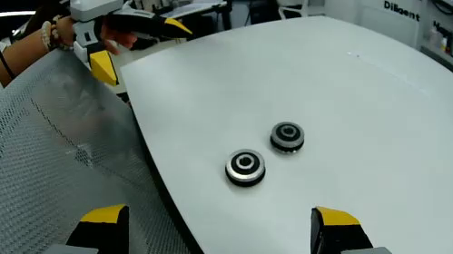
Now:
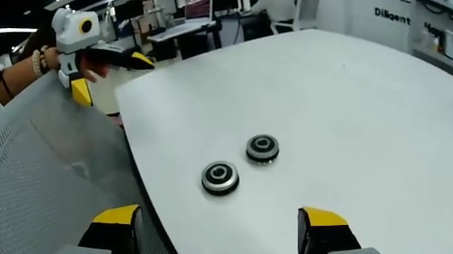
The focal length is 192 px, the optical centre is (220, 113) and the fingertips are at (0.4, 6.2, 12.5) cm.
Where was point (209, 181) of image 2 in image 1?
[234, 171]
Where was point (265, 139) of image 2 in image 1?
[291, 127]
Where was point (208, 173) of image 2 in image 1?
[233, 162]
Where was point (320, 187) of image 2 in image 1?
[341, 181]
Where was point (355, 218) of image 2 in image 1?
[370, 215]
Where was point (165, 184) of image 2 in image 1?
[185, 172]
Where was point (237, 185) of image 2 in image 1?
[263, 176]
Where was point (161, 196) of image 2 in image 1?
[180, 185]
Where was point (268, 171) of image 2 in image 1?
[294, 162]
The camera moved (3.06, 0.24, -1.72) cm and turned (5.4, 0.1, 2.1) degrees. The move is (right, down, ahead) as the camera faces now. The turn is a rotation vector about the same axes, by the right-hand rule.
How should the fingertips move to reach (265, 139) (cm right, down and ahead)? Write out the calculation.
Same point in image 1: (291, 127)
Lens distortion: too large to triangulate
Estimated depth ≈ 24.8 cm
Right of the camera ≈ 6.0 cm
Down from the camera ≈ 3.4 cm
Offset = (right, down, depth) - fingertips = (6.0, 3.4, 24.8) - (0.4, 6.2, 12.5) = (5.6, -2.8, 12.3) cm
Is that point where the fingertips would close? no
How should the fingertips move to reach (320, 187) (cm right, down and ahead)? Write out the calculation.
Same point in image 1: (341, 181)
Lens distortion: too large to triangulate
Estimated depth ≈ 19.3 cm
Right of the camera ≈ 11.7 cm
Down from the camera ≈ 8.7 cm
Offset = (right, down, depth) - fingertips = (11.7, 8.7, 19.3) - (0.4, 6.2, 12.5) = (11.3, 2.5, 6.8) cm
Is that point where the fingertips would close? no
